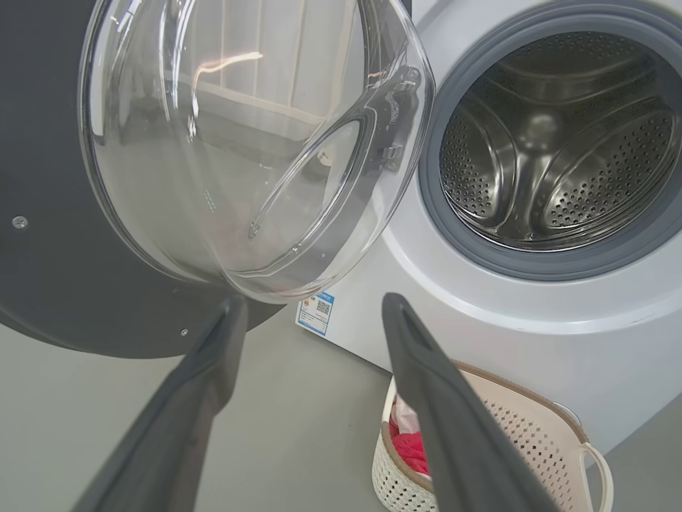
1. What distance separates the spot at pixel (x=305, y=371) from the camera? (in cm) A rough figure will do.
68 cm
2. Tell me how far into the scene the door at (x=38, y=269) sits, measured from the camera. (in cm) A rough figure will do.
19 cm
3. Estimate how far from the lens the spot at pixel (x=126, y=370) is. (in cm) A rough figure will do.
58 cm
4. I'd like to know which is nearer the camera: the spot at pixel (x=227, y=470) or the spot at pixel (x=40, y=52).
The spot at pixel (x=40, y=52)
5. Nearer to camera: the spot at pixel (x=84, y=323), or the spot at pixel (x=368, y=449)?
The spot at pixel (x=84, y=323)
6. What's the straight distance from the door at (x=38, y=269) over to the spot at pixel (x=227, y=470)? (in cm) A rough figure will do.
43 cm
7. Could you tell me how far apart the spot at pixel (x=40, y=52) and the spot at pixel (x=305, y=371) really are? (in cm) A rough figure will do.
63 cm
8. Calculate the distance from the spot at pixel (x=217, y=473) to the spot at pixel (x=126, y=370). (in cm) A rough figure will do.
25 cm
